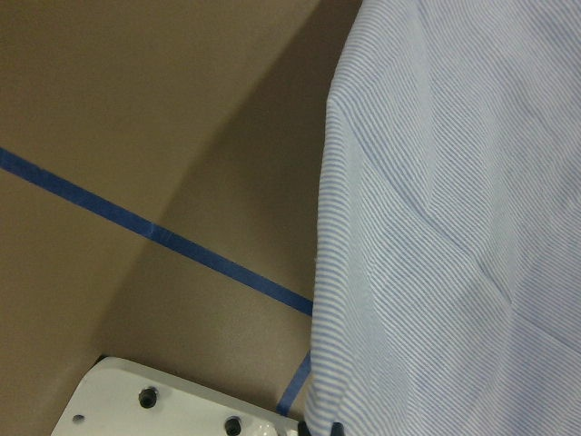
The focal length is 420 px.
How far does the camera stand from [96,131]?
23.1 centimetres

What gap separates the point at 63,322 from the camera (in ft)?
0.81

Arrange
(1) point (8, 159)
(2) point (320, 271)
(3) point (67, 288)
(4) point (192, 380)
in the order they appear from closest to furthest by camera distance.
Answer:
(2) point (320, 271), (1) point (8, 159), (3) point (67, 288), (4) point (192, 380)

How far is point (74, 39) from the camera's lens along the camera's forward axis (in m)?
0.22

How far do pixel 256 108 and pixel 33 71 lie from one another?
0.12m

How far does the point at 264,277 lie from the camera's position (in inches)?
10.72

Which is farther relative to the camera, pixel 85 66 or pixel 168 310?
pixel 168 310

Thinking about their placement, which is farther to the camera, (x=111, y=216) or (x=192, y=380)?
(x=192, y=380)

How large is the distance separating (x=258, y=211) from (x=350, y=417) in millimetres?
135

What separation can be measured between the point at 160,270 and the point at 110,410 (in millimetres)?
91

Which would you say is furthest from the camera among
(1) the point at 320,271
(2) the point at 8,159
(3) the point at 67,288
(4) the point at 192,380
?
(4) the point at 192,380

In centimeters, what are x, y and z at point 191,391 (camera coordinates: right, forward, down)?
(-6.3, 26.9, 10.9)

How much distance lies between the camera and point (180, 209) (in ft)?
0.82

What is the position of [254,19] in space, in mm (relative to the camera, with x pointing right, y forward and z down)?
(-21, 240, -114)

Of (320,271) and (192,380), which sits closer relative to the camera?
(320,271)

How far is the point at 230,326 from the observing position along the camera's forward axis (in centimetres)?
27.4

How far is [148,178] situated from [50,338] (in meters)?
0.11

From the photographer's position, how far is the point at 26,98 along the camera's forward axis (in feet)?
0.72

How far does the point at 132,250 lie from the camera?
248 millimetres

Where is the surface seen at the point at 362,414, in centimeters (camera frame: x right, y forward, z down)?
(2.9, 17.4, 8.0)

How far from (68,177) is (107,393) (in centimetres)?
13.0

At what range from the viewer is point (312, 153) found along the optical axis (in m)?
0.26

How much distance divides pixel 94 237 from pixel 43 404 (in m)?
0.11
